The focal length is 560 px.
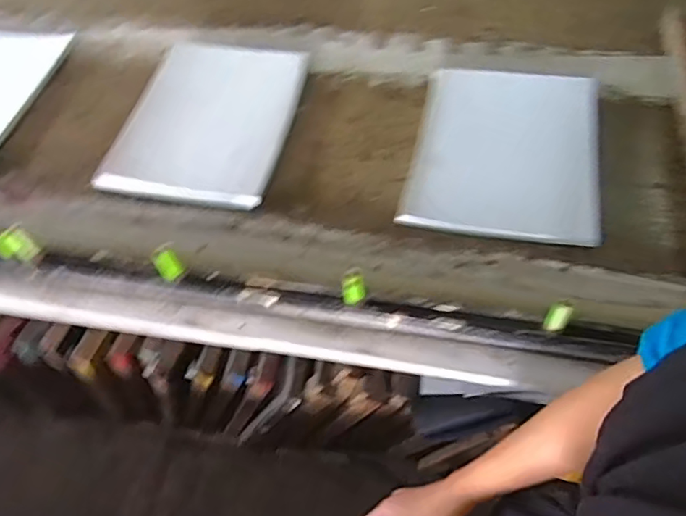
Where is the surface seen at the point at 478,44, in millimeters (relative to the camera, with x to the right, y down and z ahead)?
(198, -311, 813)

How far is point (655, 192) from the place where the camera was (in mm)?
640

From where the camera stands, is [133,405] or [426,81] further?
[133,405]

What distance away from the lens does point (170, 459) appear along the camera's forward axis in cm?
136.0

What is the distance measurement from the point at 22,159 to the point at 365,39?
50.2 cm

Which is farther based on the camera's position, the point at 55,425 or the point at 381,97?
the point at 55,425

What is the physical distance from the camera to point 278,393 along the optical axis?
1.05 m

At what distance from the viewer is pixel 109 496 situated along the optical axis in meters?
1.31

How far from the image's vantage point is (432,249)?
0.61 metres

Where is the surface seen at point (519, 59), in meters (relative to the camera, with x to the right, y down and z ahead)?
(0.255, -0.286, 0.801)

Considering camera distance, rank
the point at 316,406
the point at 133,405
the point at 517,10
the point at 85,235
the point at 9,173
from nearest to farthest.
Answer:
1. the point at 85,235
2. the point at 9,173
3. the point at 517,10
4. the point at 316,406
5. the point at 133,405

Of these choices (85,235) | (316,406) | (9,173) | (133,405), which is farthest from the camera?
(133,405)

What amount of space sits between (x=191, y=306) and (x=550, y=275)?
1.244ft

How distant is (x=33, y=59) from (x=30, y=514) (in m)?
1.06

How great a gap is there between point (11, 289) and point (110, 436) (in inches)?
35.02

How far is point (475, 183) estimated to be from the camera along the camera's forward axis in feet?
2.14

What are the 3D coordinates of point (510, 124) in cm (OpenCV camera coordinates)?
(21.3, -16.9, 70.6)

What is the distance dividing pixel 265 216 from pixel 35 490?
3.705 ft

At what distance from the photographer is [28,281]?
1.997ft

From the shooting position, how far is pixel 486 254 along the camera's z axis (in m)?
0.60

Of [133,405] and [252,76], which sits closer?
[252,76]

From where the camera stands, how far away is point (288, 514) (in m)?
1.32

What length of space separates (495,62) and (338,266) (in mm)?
419
